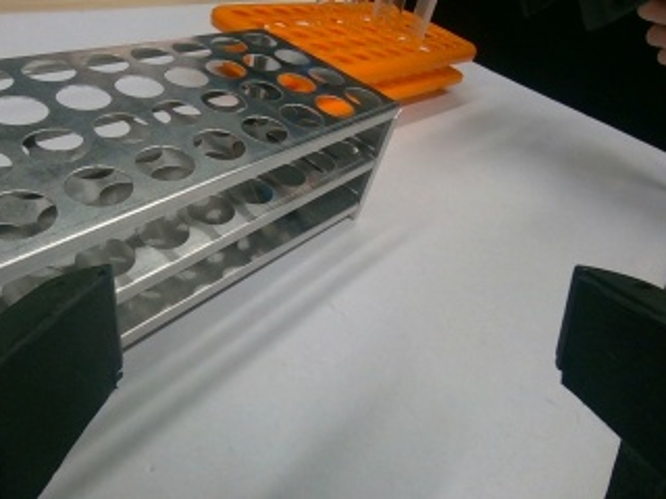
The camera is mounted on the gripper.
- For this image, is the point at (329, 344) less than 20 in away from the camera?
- yes
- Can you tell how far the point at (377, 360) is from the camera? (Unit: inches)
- approximately 8.1 in
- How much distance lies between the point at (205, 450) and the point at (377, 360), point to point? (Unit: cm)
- approximately 8.4 cm
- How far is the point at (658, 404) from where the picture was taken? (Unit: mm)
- approximately 72 mm
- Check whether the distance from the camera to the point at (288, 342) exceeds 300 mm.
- no
